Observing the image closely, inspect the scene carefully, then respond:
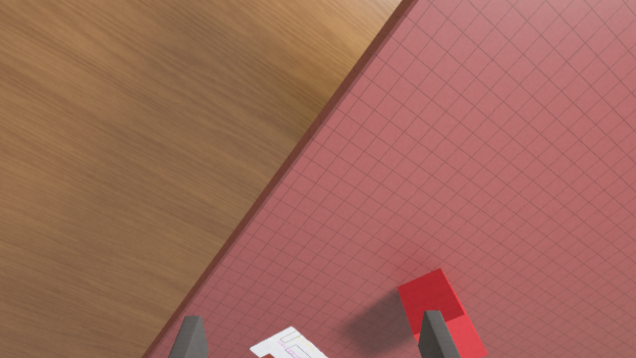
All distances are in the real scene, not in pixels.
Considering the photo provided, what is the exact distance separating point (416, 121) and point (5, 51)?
128.0 cm

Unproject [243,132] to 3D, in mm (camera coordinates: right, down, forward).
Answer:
(-253, -158, 1125)

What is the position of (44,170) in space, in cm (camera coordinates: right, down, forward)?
(-95.5, -2.8, 115.7)

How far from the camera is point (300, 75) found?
1048 millimetres

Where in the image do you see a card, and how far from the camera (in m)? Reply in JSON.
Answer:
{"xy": [288, 348], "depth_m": 0.337}

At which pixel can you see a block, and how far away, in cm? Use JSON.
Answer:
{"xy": [444, 300], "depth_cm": 27.0}

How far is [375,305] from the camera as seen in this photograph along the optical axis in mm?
315

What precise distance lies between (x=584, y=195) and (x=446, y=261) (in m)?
0.118

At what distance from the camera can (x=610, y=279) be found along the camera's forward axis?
0.313 metres

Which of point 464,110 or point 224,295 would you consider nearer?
point 464,110

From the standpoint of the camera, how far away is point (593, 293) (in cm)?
32.1

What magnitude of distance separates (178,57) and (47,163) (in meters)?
0.618

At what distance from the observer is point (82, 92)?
1.039 metres

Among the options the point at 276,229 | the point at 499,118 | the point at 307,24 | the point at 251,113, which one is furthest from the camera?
the point at 251,113

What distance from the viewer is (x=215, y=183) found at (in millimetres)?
1211

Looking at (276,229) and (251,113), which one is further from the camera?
(251,113)

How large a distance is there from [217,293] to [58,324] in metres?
1.729

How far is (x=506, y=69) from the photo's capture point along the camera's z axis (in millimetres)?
218

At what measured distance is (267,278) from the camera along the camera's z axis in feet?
0.962
